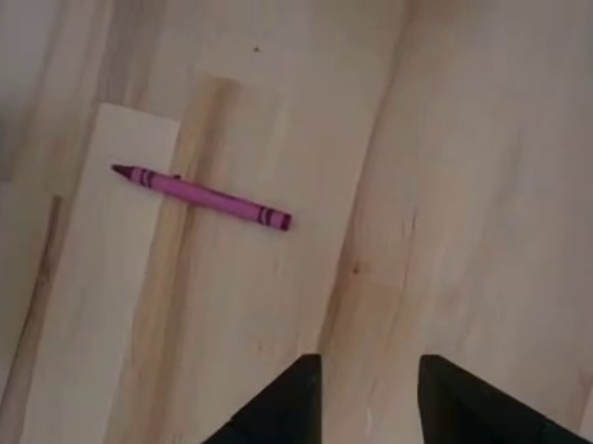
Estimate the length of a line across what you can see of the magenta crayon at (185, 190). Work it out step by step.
Actual size ~ 9.1 cm
Opposite edges: (112, 166), (290, 225)
Size in the image = sqrt((290 - 112)**2 + (225 - 166)**2) = 188 px
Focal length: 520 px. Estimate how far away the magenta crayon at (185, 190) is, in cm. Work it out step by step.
Depth = focal length * actual size / size in the image = 520 * 9.1 / 188 = 25.2 cm
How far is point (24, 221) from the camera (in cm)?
25.9
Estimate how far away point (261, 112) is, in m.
0.255
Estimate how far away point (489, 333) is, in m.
0.258
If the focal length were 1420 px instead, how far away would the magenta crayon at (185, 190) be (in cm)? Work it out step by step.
Depth = focal length * actual size / size in the image = 1420 * 9.1 / 188 = 68.7 cm
